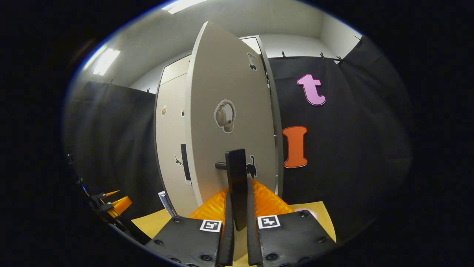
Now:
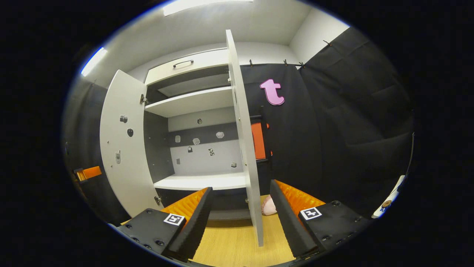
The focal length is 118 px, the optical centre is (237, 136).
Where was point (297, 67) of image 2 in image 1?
[336, 62]
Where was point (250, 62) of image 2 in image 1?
[283, 54]
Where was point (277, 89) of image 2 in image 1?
[317, 86]
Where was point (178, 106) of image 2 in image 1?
hidden
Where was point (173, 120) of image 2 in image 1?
hidden
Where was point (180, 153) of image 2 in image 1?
hidden
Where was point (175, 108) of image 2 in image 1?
hidden
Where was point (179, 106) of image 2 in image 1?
hidden
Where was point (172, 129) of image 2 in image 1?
hidden
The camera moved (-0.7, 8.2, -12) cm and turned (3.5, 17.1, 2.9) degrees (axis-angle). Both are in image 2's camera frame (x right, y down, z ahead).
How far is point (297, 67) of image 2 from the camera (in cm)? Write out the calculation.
Same point in image 1: (336, 62)
Lens distortion: too large to triangulate
Depth by eye ≈ 99.2 cm
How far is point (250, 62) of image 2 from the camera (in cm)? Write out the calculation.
Same point in image 1: (283, 54)
Lens distortion: too large to triangulate
Depth by eye ≈ 104.9 cm
